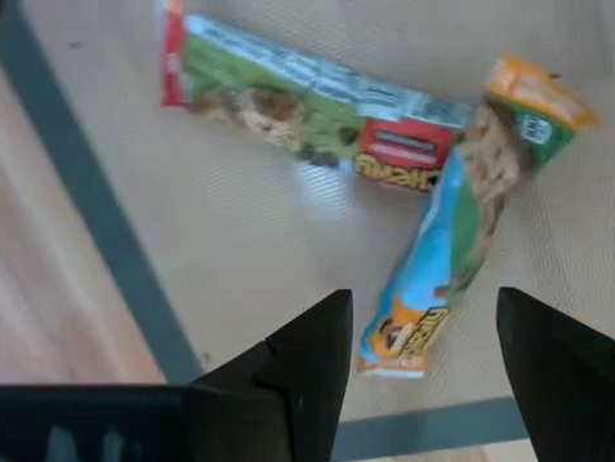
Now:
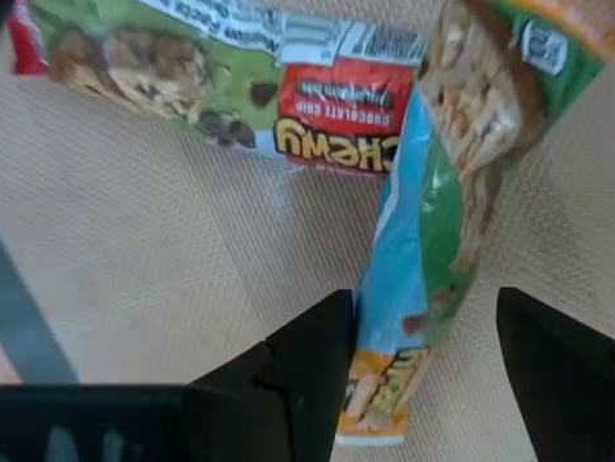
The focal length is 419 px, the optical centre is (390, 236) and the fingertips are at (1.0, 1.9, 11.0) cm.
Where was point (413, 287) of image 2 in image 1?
[442, 266]
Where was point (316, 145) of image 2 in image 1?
[382, 171]
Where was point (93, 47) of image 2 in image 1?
[230, 96]
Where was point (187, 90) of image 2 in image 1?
[293, 128]
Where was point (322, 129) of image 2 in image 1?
[388, 162]
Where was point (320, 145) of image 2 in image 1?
[385, 171]
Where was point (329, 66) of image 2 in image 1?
[396, 122]
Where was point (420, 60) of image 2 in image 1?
[458, 128]
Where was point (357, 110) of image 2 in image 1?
[413, 152]
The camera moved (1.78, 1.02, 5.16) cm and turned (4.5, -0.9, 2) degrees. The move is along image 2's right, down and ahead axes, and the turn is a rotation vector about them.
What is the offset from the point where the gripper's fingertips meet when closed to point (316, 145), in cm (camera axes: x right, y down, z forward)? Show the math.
In image 1: (382, 171)
Lens distortion: small
Without the rotation = (382, 171) rotated by (-4.5, 0.9, -2) degrees = (387, 205)
Disparity in x = 387 - 316 = 71 px
Pixels from centre = 387 - 390 = -3 px
Depth = (focal length * move right - pixels from centre * move ahead) / disparity = (419 * 1.78 - (-3) * 5.16) / 71 = (745.82 - (-15.48)) / 71 = 761.3 / 71 = 10.7 cm
Right of the camera = (x - centre x) * depth / focal length = (316 - 390) * 10.7 / 419 = -1.9 cm
Down from the camera = (y - centre y) * depth / focal length = (145 - 236) * 10.7 / 419 = -2.3 cm
From the fingertips = (right, down, depth) - fingertips = (-1.9, -2.3, 10.7) - (1.0, 1.9, 11.0) = (-2.9, -4.2, -0.3) cm
Would closing now pinch that exact spot? no
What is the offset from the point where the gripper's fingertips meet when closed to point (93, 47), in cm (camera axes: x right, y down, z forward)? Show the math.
In image 1: (230, 96)
Lens distortion: small
Without the rotation = (230, 96) rotated by (-4.5, 0.9, -2) degrees = (237, 138)
Disparity in x = 237 - 93 = 144 px
Pixels from centre = 237 - 390 = -153 px
Depth = (focal length * move right - pixels from centre * move ahead) / disparity = (419 * 1.78 - (-153) * 5.16) / 144 = (745.82 - (-789.48)) / 144 = 1535.3 / 144 = 10.7 cm
Right of the camera = (x - centre x) * depth / focal length = (93 - 390) * 10.7 / 419 = -7.6 cm
Down from the camera = (y - centre y) * depth / focal length = (47 - 236) * 10.7 / 419 = -4.8 cm
From the fingertips = (right, down, depth) - fingertips = (-7.6, -4.8, 10.7) - (1.0, 1.9, 11.0) = (-8.6, -6.7, -0.3) cm
Would closing now pinch that exact spot? no
